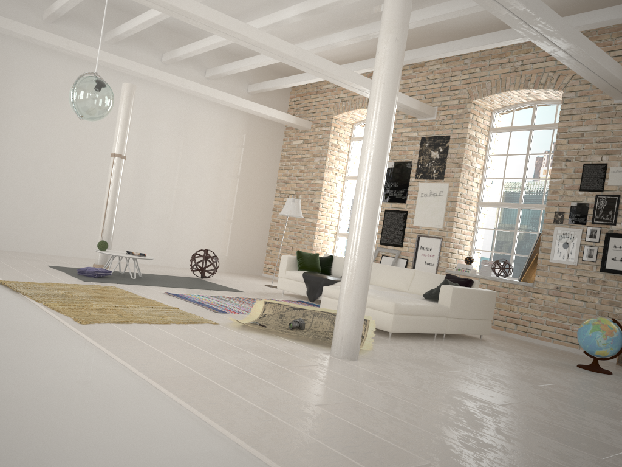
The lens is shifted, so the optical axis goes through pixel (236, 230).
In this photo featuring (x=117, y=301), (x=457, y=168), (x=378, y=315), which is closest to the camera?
(x=117, y=301)

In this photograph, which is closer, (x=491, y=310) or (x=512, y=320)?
(x=491, y=310)

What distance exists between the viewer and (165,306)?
590 centimetres

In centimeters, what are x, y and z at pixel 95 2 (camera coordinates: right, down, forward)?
(-261, -424, 1006)

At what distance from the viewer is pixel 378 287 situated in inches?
312

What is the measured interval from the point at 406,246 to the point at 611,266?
10.7 ft

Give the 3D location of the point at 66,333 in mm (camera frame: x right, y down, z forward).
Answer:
(-1277, 772, 4071)

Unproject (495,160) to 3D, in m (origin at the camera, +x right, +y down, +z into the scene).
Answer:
(4.50, -1.22, 9.41)

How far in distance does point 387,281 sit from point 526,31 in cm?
398

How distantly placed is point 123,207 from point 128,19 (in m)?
3.63

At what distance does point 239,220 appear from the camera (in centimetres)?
1244

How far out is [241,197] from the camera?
1241 centimetres

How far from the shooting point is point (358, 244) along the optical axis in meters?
4.58

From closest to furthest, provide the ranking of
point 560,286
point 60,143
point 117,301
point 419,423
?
point 419,423, point 117,301, point 560,286, point 60,143

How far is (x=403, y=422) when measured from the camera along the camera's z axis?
10.1 ft

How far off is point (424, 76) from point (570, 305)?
4704 millimetres

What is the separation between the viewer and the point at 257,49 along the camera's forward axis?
24.8 ft

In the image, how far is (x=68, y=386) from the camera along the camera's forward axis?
288 cm

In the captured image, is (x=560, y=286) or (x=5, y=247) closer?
(x=560, y=286)

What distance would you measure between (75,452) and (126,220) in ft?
29.1

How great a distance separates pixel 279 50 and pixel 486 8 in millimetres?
2852

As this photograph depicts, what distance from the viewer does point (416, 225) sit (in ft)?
31.7

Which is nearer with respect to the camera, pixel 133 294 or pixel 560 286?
pixel 133 294
